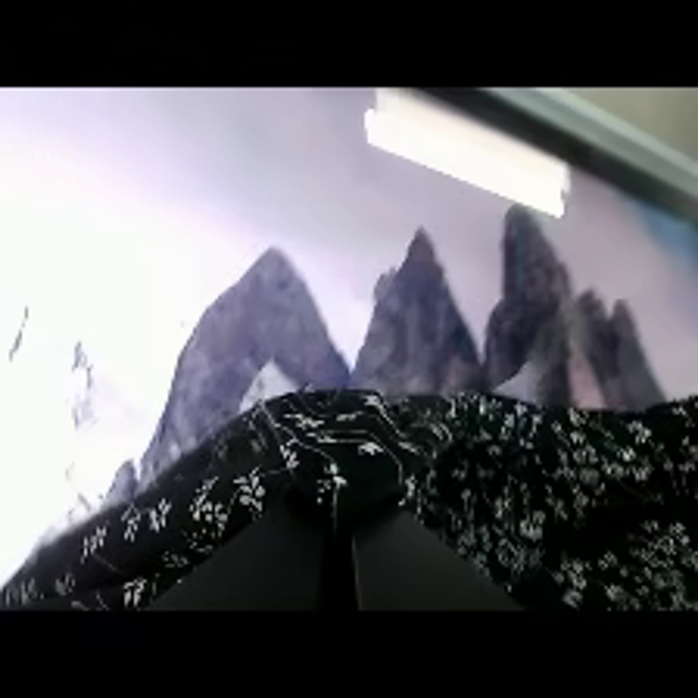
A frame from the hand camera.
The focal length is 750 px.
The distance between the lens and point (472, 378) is 0.605 m.
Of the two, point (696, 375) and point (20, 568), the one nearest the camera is point (20, 568).
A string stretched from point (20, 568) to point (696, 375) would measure 0.672 m.
